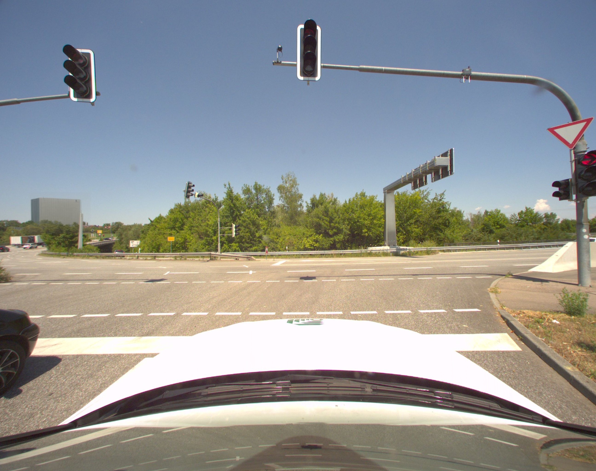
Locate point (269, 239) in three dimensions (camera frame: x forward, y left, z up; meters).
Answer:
(28.94, 4.24, -0.74)

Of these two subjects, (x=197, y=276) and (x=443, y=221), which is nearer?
(x=197, y=276)

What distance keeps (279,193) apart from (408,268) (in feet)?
105

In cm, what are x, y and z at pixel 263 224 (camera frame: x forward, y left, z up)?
(3057, 535, 134)

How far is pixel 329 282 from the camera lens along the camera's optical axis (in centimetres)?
768

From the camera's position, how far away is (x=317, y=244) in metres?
26.8

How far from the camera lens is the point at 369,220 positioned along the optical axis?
1009 inches

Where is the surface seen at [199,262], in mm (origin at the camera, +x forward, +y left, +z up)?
(19914, 9179, -2543)

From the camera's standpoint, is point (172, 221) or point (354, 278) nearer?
point (354, 278)

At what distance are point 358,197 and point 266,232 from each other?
13.4 m

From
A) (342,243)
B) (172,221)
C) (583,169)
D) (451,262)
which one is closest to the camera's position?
(583,169)

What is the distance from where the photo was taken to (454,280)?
24.5 feet

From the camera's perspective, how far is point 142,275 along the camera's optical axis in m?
10.8

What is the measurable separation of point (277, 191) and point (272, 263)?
84.2ft

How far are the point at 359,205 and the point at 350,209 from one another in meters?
4.56

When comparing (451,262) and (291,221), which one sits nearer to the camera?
(451,262)

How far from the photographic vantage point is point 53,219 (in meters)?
33.7

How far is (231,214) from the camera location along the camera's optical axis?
103 feet

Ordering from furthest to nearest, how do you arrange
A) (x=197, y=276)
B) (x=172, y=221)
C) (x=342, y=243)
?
1. (x=172, y=221)
2. (x=342, y=243)
3. (x=197, y=276)

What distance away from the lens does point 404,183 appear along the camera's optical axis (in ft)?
74.3

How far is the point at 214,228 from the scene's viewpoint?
2917cm

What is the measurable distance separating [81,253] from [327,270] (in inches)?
1676

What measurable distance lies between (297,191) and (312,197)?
8.10 m
